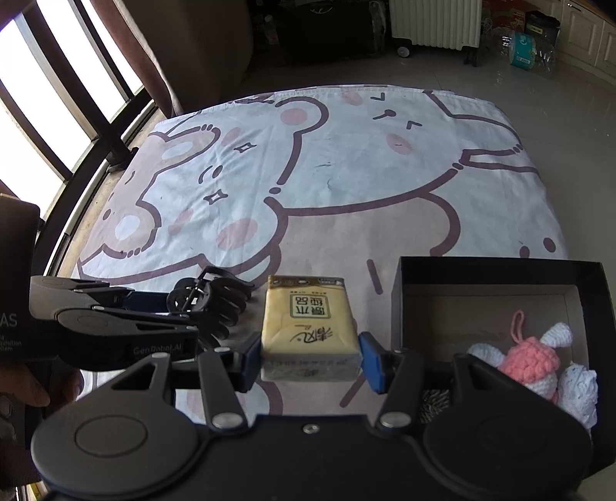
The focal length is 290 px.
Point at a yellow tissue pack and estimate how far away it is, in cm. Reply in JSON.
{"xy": [308, 336], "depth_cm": 12.9}
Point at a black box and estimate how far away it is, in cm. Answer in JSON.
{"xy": [447, 303], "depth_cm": 23.5}
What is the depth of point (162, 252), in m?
0.33
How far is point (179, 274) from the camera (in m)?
0.31
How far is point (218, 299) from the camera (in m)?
0.23
